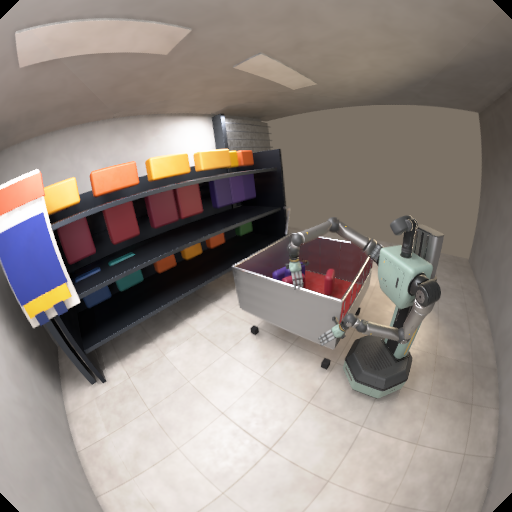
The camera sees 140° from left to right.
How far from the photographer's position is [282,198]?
305.4 cm

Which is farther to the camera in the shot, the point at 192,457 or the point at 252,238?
the point at 252,238

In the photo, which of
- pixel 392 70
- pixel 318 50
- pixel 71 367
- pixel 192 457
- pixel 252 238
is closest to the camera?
pixel 192 457

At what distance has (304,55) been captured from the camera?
1249 mm

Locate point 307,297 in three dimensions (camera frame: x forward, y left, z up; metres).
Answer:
(1.281, -0.325, -0.262)

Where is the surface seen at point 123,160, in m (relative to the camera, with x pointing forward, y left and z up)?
(2.180, 1.740, 1.254)

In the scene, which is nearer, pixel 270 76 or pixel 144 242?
pixel 270 76

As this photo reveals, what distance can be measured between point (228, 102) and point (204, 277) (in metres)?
2.535

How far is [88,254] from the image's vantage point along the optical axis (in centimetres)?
157.7

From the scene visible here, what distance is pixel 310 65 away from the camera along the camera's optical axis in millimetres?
1449

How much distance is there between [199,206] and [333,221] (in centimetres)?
176.1

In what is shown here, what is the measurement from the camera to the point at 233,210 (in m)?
3.344

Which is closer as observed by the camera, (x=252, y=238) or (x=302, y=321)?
(x=302, y=321)

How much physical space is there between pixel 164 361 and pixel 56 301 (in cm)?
114.7

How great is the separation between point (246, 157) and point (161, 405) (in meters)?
3.192

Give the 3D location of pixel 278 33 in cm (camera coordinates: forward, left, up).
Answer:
(90.9, -16.5, 162.9)

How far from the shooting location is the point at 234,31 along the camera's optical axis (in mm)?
853

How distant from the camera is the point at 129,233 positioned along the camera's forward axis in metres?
1.882

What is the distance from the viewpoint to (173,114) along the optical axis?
98.52 inches

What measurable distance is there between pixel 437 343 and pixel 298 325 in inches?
58.85

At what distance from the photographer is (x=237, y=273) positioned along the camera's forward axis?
1682mm

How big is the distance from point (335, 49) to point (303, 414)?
114.85 inches

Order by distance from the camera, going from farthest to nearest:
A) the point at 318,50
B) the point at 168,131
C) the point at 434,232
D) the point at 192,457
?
the point at 168,131, the point at 318,50, the point at 192,457, the point at 434,232
